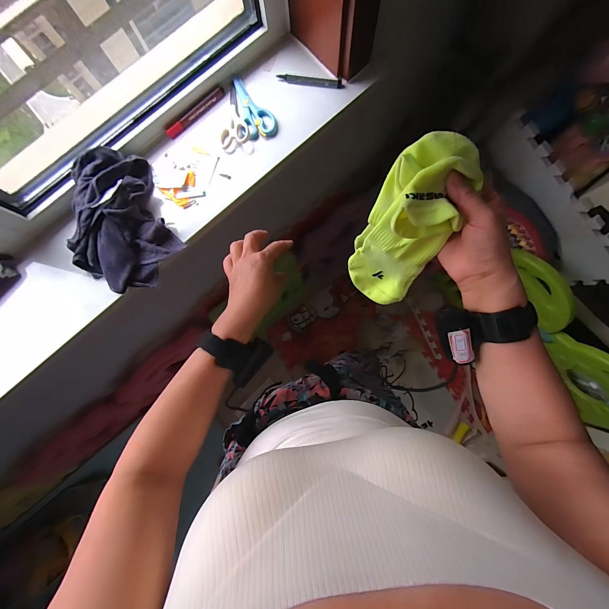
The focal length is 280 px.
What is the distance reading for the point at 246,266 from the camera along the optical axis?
39.3 cm

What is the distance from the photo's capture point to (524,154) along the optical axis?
736mm

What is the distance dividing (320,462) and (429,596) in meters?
0.100

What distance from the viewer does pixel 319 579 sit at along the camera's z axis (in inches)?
5.90

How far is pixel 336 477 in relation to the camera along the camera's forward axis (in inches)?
8.26

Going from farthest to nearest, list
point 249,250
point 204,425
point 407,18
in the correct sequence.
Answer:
point 407,18, point 249,250, point 204,425

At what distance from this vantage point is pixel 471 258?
30.6cm

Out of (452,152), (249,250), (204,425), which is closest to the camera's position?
(452,152)

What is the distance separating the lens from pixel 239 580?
15.8 cm

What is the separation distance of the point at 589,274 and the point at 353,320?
840 mm

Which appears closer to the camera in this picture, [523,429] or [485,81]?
[523,429]

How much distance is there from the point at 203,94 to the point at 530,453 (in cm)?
70.9

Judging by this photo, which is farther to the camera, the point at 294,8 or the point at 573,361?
the point at 573,361

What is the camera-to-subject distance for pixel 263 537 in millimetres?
176

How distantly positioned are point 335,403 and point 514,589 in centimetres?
23.2

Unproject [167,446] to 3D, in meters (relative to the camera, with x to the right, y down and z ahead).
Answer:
(-0.151, 0.157, 0.303)

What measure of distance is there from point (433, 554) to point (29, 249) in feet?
2.251

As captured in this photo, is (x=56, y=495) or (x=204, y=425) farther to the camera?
(x=56, y=495)

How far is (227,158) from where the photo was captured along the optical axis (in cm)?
49.2

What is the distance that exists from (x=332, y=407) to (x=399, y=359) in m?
1.103

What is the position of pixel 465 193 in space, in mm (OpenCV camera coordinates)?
(162, -111, 279)

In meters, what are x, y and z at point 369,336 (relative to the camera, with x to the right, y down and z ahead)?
(0.323, 0.160, 1.371)

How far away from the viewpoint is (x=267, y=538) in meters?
0.176
